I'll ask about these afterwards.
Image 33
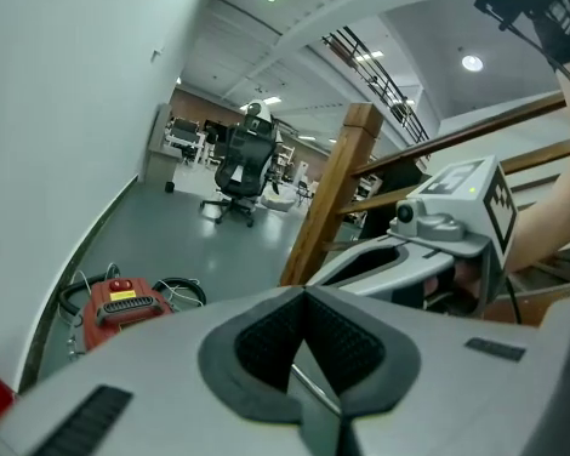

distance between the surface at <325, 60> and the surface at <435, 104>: 4.76 m
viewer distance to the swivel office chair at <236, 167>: 1.84 m
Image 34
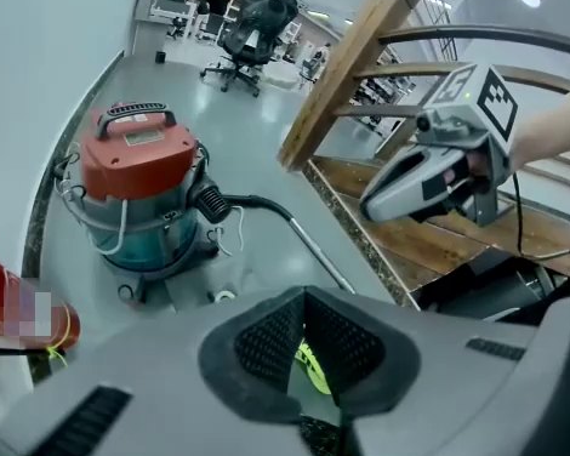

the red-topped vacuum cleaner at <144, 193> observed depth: 0.25 m
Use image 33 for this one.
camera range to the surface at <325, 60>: 2.12 m
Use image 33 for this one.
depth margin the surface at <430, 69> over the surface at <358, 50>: 0.41 m
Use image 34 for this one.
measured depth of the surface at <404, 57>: 2.46 m
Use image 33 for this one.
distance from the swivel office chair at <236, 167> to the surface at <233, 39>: 2.63 m
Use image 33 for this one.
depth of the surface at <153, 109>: 1.59 m
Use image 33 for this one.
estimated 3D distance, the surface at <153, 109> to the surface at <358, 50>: 3.69 m
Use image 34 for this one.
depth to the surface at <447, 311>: 0.73 m
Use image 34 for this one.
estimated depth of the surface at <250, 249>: 0.73 m
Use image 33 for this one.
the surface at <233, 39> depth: 2.14 m
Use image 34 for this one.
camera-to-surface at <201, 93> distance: 1.29 m
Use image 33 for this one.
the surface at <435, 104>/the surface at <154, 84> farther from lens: the surface at <435, 104>
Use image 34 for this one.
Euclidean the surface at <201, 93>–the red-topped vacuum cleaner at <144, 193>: 1.62 m
